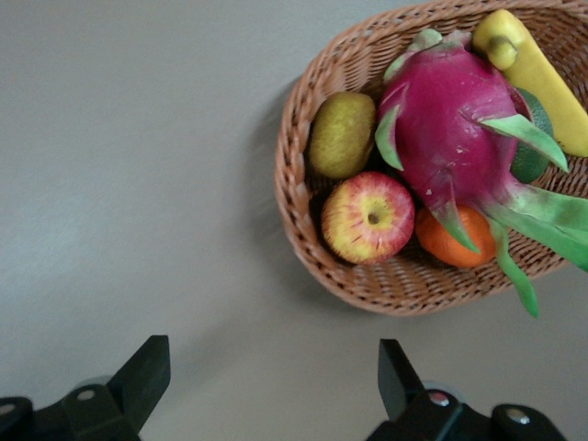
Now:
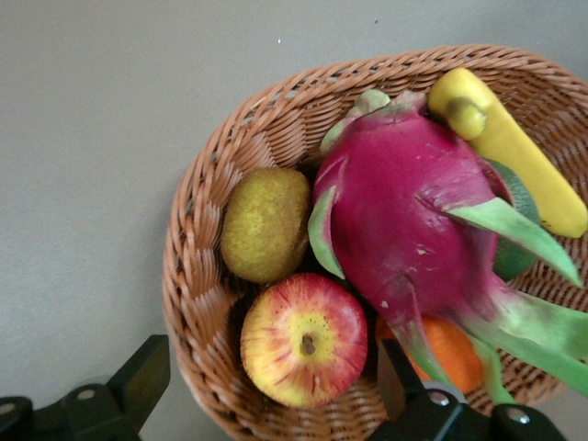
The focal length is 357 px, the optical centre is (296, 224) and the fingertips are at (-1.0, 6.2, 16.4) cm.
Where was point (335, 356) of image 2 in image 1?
[393, 226]
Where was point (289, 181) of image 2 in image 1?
[363, 102]
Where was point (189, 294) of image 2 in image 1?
[294, 181]
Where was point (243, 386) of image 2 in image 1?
[323, 249]
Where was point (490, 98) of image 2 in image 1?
[523, 35]
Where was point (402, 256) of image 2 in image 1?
[446, 154]
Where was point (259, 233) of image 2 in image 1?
[342, 139]
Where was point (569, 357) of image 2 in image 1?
[557, 230]
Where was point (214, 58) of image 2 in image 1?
out of view
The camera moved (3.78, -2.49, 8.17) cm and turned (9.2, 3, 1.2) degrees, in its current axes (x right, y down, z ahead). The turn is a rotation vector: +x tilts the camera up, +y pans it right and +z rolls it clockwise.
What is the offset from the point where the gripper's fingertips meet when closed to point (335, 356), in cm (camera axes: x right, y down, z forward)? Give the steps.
Same point in image 1: (393, 226)
Lens distortion: small
Corrected for the turn = (393, 226) rotated by (-9.2, -3, -1.2) degrees = (375, 282)
Shift in y = 282 - 356 = -74 px
Pixels from centre = 282 - 224 = 58 px
Depth = (focal length * move down - pixels from centre * move ahead) / shift = (357 * (-2.49) - 58 * 8.17) / (-74) = (-888.93 - 473.86) / (-74) = -1362.79 / (-74) = 18.4 cm
Right of the camera = (x - centre x) * depth / focal length = (335 - 296) * 18.4 / 357 = 2.0 cm
Down from the camera = (y - centre y) * depth / focal length = (356 - 224) * 18.4 / 357 = 6.8 cm
From the fingertips = (right, down, depth) - fingertips = (2.0, 6.8, 18.4) - (-1.0, 6.2, 16.4) = (3.0, 0.6, 2.0) cm
If I closed now, would that point be between the fingertips? no
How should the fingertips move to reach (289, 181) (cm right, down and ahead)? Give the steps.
Same point in image 1: (363, 102)
Lens distortion: small
Corrected for the turn = (363, 102) rotated by (-9.2, -3, -1.2) degrees = (340, 163)
Shift in x = 340 - 289 = 51 px
Pixels from centre = 340 - 296 = 44 px
Depth = (focal length * move right - pixels from centre * move ahead) / shift = (357 * 3.78 - 44 * 8.17) / 51 = (1349.46 - 359.48) / 51 = 989.98 / 51 = 19.4 cm
Right of the camera = (x - centre x) * depth / focal length = (289 - 296) * 19.4 / 357 = -0.4 cm
Down from the camera = (y - centre y) * depth / focal length = (181 - 224) * 19.4 / 357 = -2.3 cm
From the fingertips = (right, down, depth) - fingertips = (-0.4, -2.3, 19.4) - (-1.0, 6.2, 16.4) = (0.6, -8.5, 3.0) cm
If I closed now, would that point be between the fingertips? no
